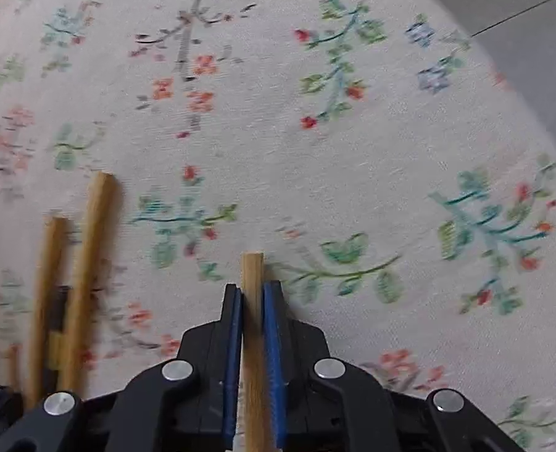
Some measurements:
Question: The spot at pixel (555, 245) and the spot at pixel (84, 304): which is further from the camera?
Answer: spot at pixel (84, 304)

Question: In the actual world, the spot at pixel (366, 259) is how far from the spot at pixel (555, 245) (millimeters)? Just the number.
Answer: 67

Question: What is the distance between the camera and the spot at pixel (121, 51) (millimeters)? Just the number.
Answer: 150

